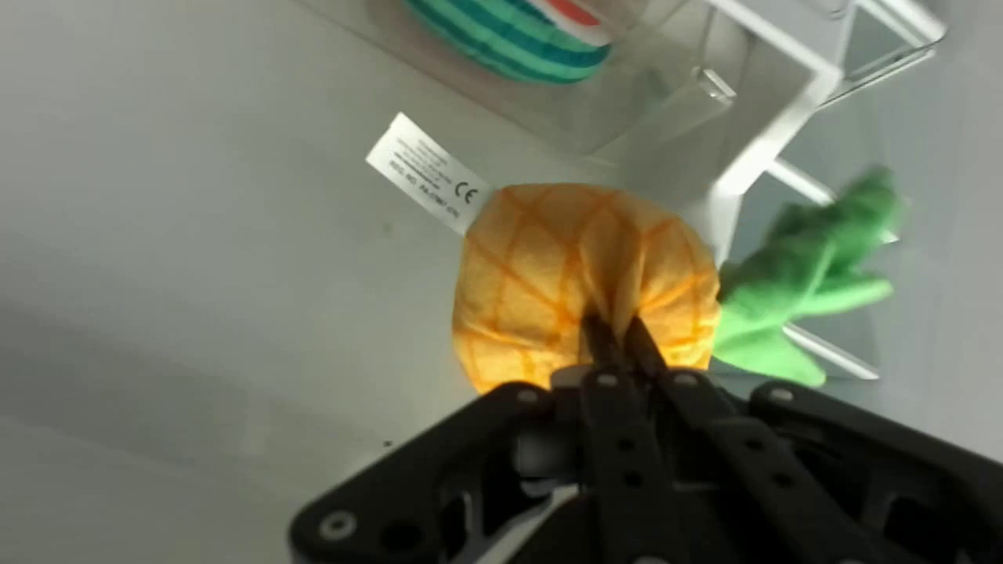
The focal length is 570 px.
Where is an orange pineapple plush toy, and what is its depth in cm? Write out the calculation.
Position in the image: (576, 251)
Opposite edges: (455, 292), (716, 270)
Size in the image = sqrt((716 - 455)^2 + (292 - 270)^2) = 262 px
Actual size: about 7.9 cm
Depth = focal length * actual size / size in the image = 570 * 7.9 / 262 = 17.2 cm
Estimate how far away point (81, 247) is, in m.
0.256
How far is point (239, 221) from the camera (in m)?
0.276
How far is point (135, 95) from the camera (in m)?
0.269
